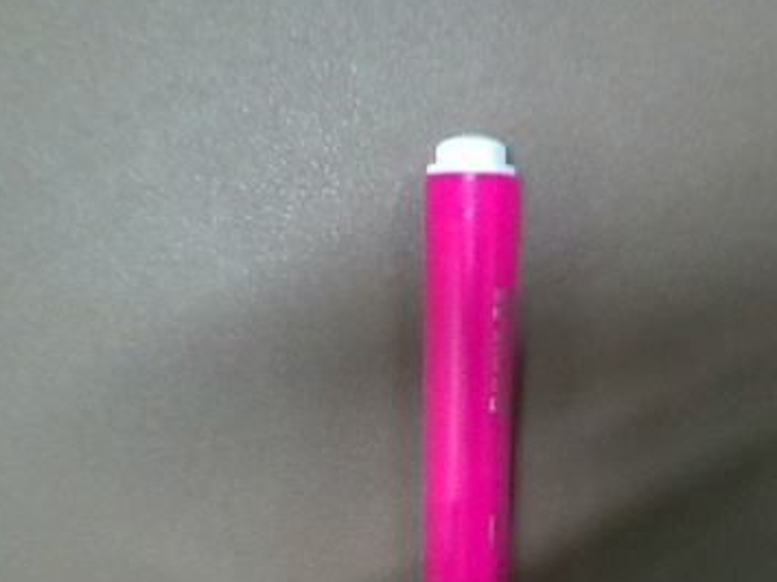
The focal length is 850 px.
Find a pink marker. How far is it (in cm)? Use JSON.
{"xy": [473, 191], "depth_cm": 13.0}
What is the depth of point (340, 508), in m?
0.155
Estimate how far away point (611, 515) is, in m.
0.157
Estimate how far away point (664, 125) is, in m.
0.146
